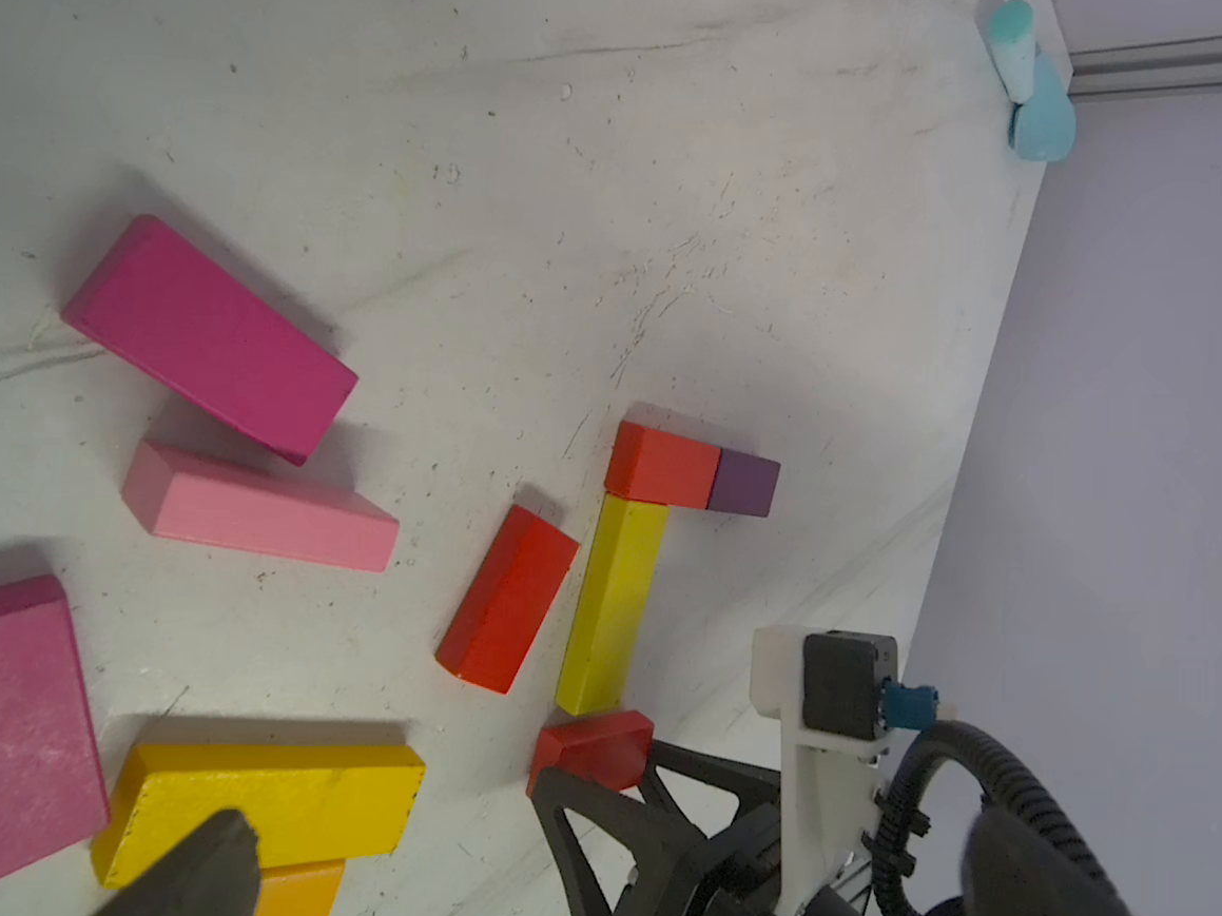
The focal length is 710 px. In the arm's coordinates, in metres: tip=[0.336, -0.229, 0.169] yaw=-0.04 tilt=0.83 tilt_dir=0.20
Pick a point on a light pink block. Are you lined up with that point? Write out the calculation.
Light pink block: at (263, 510)
Going straight down, the gripper lands at: (260, 564)
Offset right in the picture ≈ 0.002 m
Offset up in the picture ≈ 0.012 m
Picture right, in the arm's axes = (cos(yaw), sin(yaw)) = (cos(-0.04), sin(-0.04)) = (0.999, -0.040)
Picture up, in the arm's axes = (-sin(yaw), cos(yaw)) = (0.040, 0.999)
Move = offset right * picture right + offset up * picture up = 0.002 * (0.999, -0.040) + 0.012 * (0.040, 0.999) = (0.002, 0.012) m
Goal = tip + move = (0.336, -0.229) + (0.002, 0.012) = (0.338, -0.217) m
Distance to move = sqrt(0.002^2 + 0.012^2) = 0.012 m
Lined up (within 0.02 m)? 0.012 < 0.02, so yes
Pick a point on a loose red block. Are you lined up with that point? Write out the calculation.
Loose red block: at (512, 599)
Going straight down, the gripper lands at: (260, 564)
Offset right in the picture ≈ 0.087 m
Offset up in the picture ≈ -0.049 m
Picture right, in the arm's axes = (cos(yaw), sin(yaw)) = (cos(-0.04), sin(-0.04)) = (0.999, -0.040)
Picture up, in the arm's axes = (-sin(yaw), cos(yaw)) = (0.040, 0.999)
Move = offset right * picture right + offset up * picture up = 0.087 * (0.999, -0.040) + (-0.049) * (0.040, 0.999) = (0.085, -0.052) m
Goal = tip + move = (0.336, -0.229) + (0.085, -0.052) = (0.421, -0.281) m
Distance to move = sqrt(0.085^2 + (-0.052)^2) = 0.100 m
Lined up (within 0.02 m)? 0.100 >= 0.02, so no
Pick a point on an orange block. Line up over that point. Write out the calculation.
Orange block: at (290, 909)
Going straight down, the gripper lands at: (260, 564)
Offset right in the picture ≈ -0.001 m
Offset up in the picture ≈ -0.114 m
Picture right, in the arm's axes = (cos(yaw), sin(yaw)) = (cos(-0.04), sin(-0.04)) = (0.999, -0.040)
Picture up, in the arm's axes = (-sin(yaw), cos(yaw)) = (0.040, 0.999)
Move = offset right * picture right + offset up * picture up = -0.001 * (0.999, -0.040) + (-0.114) * (0.040, 0.999) = (-0.006, -0.114) m
Goal = tip + move = (0.336, -0.229) + (-0.006, -0.114) = (0.330, -0.343) m
Distance to move = sqrt((-0.006)^2 + (-0.114)^2) = 0.114 m
Lined up already (within 0.02 m)? 0.114 >= 0.02, so no
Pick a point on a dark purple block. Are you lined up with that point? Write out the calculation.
Dark purple block: at (745, 482)
Going straight down, the gripper lands at: (260, 564)
Offset right in the picture ≈ 0.235 m
Offset up in the picture ≈ -0.044 m (as if seen from straight overhead; perspective puts the point's pixel above the landing spot)
Picture right, in the arm's axes = (cos(yaw), sin(yaw)) = (cos(-0.04), sin(-0.04)) = (0.999, -0.040)
Picture up, in the arm's axes = (-sin(yaw), cos(yaw)) = (0.040, 0.999)
Move = offset right * picture right + offset up * picture up = 0.235 * (0.999, -0.040) + (-0.044) * (0.040, 0.999) = (0.233, -0.053) m
Goal = tip + move = (0.336, -0.229) + (0.233, -0.053) = (0.569, -0.282) m
Distance to move = sqrt(0.233^2 + (-0.053)^2) = 0.239 m
Lined up (within 0.02 m)? 0.239 >= 0.02, so no
